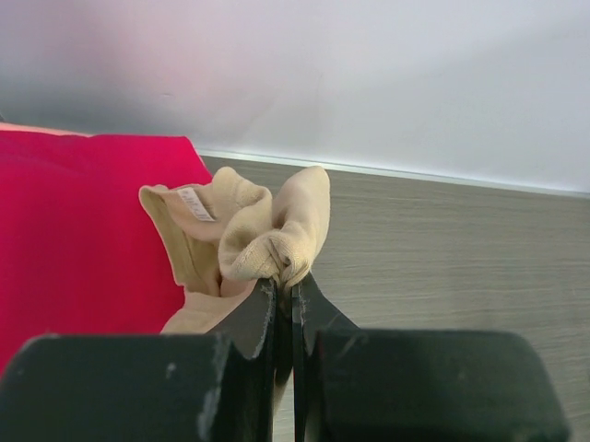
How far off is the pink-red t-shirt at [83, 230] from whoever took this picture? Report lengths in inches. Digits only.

12.4

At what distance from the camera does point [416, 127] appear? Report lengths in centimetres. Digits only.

51.9

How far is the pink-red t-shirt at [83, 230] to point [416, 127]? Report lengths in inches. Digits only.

17.2

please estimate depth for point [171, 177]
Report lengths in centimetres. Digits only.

38.3

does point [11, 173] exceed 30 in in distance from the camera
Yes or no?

No

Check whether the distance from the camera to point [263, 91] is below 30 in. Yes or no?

Yes

